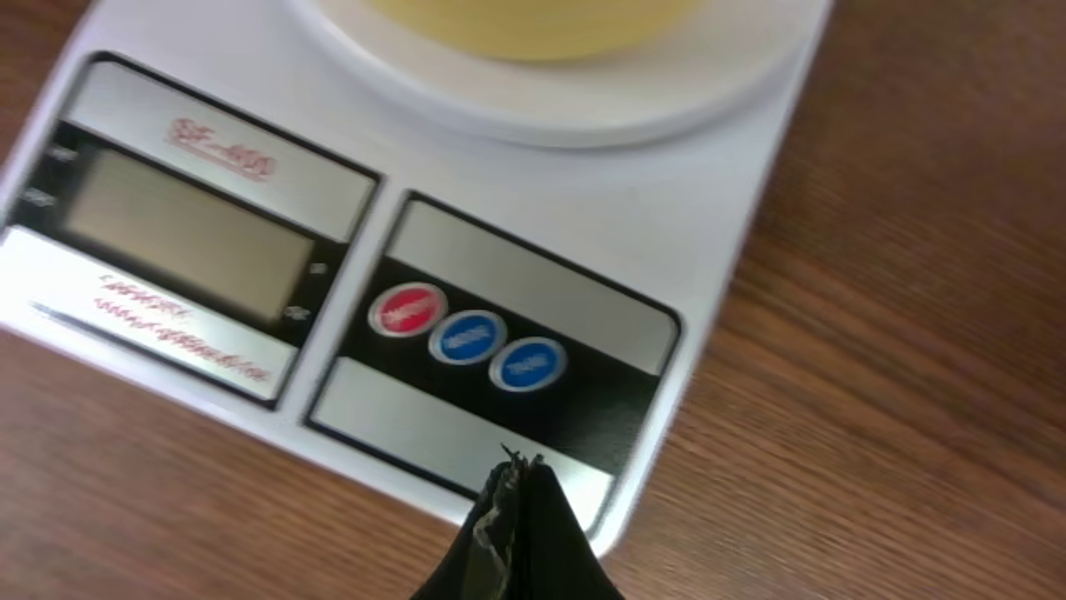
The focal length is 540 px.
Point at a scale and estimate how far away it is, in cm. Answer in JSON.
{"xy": [700, 199], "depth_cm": 12.4}
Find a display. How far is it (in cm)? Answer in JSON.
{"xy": [190, 234], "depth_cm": 11.5}
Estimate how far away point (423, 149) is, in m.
0.118
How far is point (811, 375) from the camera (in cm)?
14.4
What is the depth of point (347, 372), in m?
0.116
